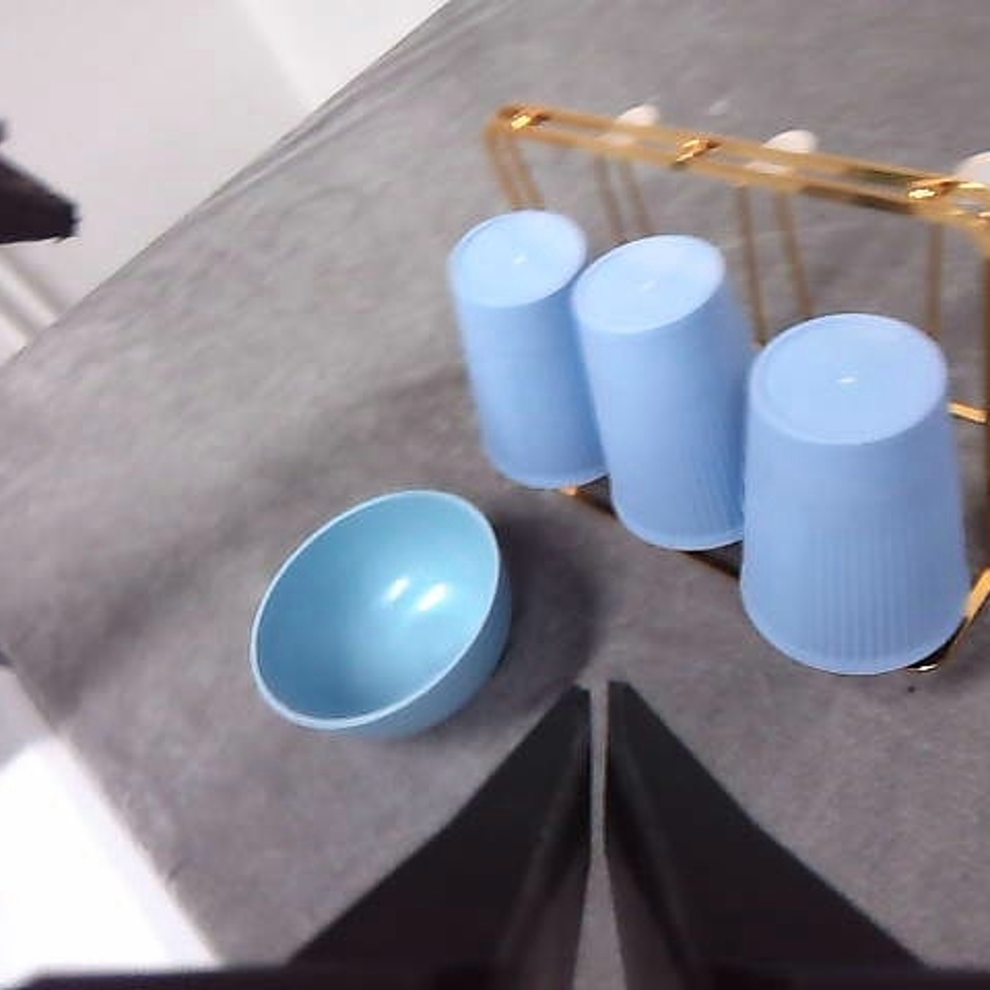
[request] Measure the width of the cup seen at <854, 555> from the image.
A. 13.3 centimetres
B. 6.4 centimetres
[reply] B
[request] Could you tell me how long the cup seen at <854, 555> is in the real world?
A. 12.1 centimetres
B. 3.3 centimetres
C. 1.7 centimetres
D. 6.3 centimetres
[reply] A
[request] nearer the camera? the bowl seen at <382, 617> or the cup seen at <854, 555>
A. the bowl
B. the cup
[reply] B
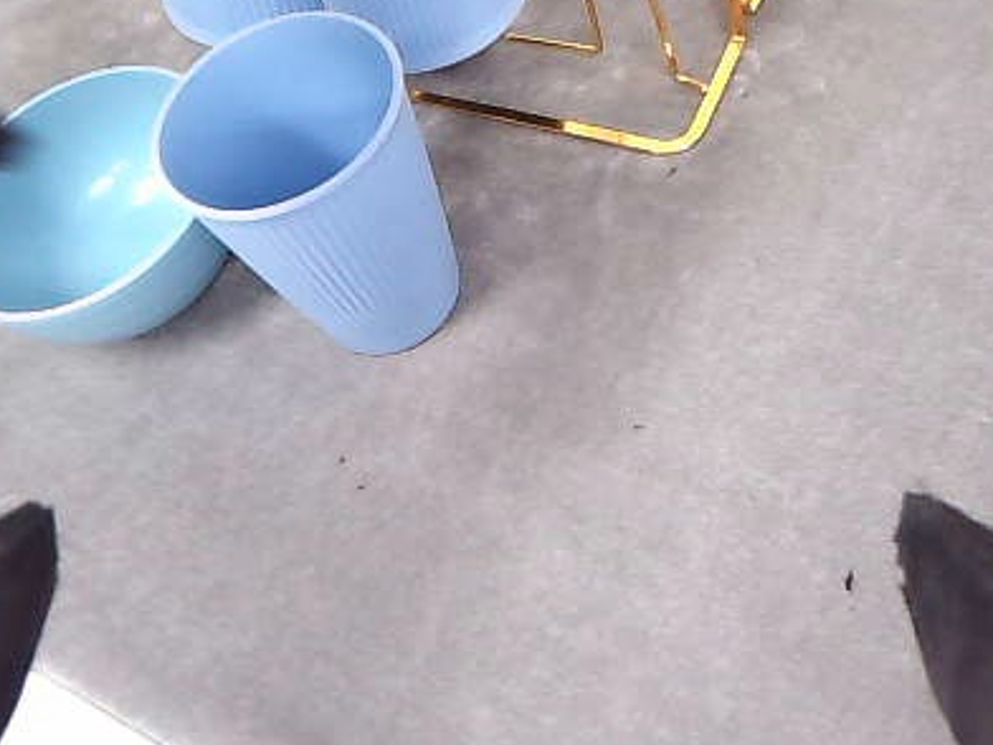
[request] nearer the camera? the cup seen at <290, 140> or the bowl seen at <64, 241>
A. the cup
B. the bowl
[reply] A
